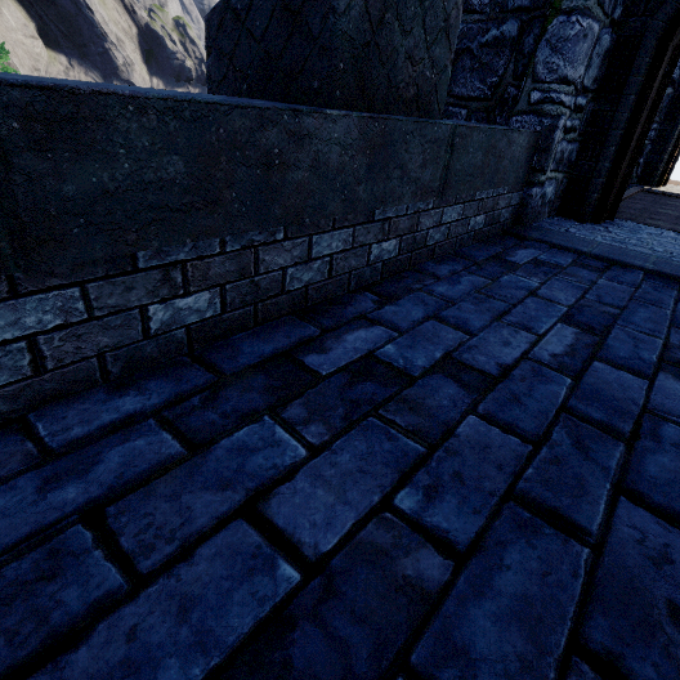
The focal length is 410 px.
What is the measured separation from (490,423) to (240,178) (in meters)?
1.47

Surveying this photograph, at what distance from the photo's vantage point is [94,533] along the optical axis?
1.15m

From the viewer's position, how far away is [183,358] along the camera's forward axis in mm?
1878

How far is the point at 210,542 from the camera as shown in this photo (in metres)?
1.16

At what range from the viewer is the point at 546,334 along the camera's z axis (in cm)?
247

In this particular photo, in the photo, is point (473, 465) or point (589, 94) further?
point (589, 94)

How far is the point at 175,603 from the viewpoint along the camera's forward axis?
3.35 ft

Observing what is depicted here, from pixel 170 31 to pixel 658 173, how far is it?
88.7m

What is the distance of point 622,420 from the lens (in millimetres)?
1798

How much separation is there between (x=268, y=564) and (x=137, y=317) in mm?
1074

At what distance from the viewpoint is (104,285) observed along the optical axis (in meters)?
1.51

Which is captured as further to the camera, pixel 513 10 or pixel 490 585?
pixel 513 10

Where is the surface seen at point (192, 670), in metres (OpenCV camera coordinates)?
(-0.31, 0.69, 0.91)

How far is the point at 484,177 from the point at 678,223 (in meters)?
4.42

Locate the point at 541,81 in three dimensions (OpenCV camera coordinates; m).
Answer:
(2.06, -2.64, 4.05)

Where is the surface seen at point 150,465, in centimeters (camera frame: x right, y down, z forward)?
(-60, 40, 134)

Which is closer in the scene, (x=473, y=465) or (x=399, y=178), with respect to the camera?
(x=473, y=465)

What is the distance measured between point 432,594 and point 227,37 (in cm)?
321

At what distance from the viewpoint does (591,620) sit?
107 centimetres

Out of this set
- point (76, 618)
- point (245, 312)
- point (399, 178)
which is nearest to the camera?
point (76, 618)

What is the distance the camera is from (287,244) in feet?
6.95

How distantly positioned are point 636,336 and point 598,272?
1.40 m

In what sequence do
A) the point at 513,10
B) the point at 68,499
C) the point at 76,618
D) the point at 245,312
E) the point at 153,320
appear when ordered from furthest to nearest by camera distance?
the point at 513,10 → the point at 245,312 → the point at 153,320 → the point at 68,499 → the point at 76,618
